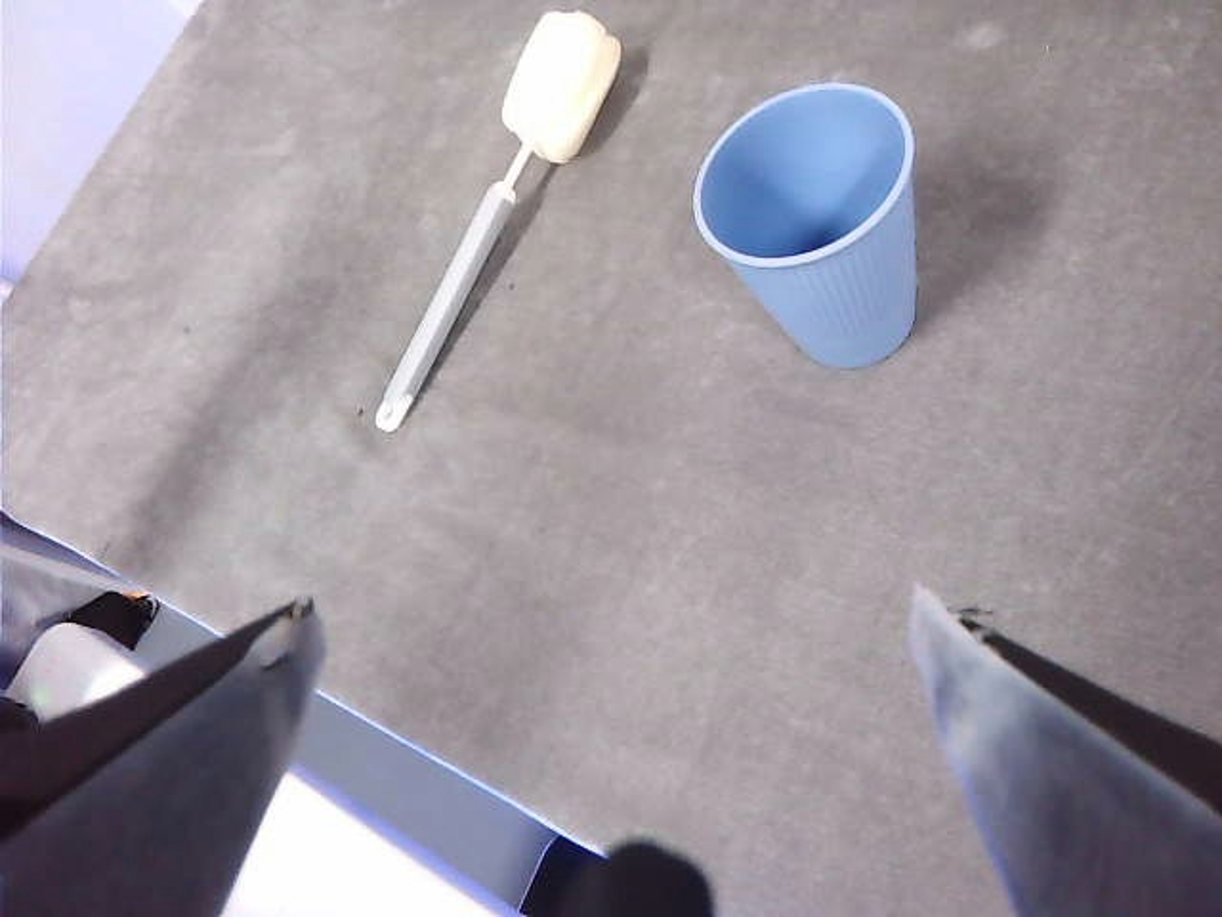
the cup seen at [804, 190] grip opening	8 centimetres
